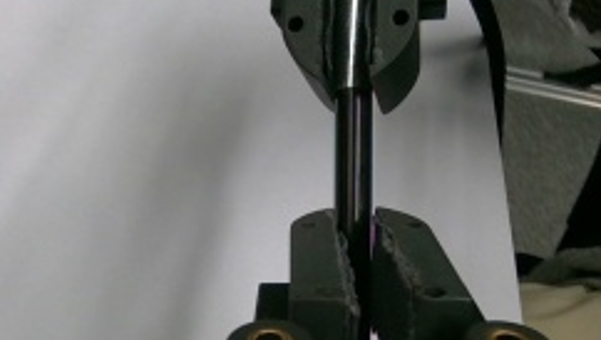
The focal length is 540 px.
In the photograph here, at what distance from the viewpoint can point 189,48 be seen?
1.047 feet

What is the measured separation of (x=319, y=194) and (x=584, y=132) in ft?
3.933

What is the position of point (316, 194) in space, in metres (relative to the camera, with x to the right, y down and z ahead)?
(0.008, 0.012, 0.260)

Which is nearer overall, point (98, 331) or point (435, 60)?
point (98, 331)

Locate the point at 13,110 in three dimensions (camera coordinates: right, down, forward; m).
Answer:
(-0.143, -0.029, 0.273)

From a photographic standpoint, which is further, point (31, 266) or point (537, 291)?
point (537, 291)

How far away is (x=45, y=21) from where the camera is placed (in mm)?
320

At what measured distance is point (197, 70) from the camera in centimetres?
30.7

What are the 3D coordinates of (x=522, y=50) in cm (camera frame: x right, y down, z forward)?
(56.2, -29.8, 138.5)

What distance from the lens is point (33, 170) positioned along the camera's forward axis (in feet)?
0.820

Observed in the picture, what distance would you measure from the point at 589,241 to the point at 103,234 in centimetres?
43.8

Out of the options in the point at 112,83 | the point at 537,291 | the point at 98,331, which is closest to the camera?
the point at 98,331

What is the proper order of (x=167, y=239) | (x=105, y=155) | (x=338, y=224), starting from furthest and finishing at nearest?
(x=105, y=155) > (x=167, y=239) > (x=338, y=224)

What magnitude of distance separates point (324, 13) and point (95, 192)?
0.175 metres

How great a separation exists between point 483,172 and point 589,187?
24.4cm

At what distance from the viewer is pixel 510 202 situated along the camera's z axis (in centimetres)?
109.7

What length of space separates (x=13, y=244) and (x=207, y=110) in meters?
0.114

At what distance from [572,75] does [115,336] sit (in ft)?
4.559

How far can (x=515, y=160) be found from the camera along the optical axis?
1172mm

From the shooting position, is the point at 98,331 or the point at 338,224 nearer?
the point at 338,224

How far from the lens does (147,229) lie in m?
0.236

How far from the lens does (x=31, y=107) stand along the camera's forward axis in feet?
0.903

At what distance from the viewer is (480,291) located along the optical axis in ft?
0.761
